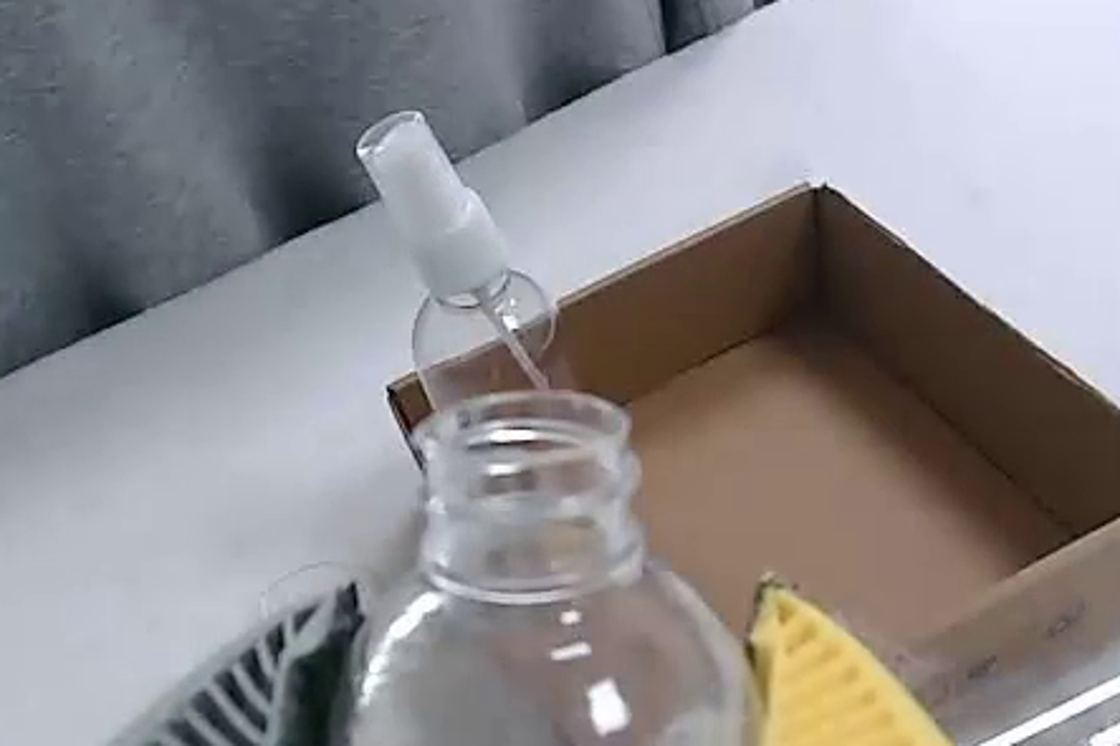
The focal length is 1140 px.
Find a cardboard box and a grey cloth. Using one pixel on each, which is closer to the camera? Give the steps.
Cardboard box: pixel (850, 433), depth: about 34.8 cm
Grey cloth: pixel (18, 67), depth: about 40.1 cm
Depths: 34.8 < 40.1
Closer: cardboard box
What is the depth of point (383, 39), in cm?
45.4
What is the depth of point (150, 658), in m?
0.356
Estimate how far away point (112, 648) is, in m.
0.363
